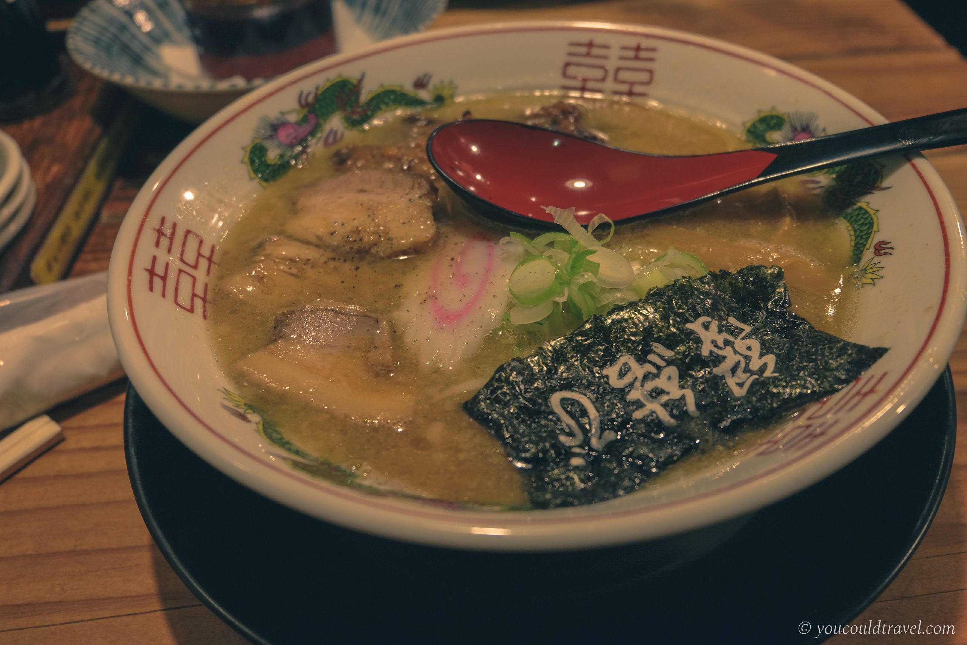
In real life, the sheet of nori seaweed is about 9.2 centimetres long.
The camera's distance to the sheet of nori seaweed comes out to 18.8 centimetres.
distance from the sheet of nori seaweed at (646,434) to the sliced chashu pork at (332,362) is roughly 8.0 centimetres
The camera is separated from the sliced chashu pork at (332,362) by 21.5 centimetres.
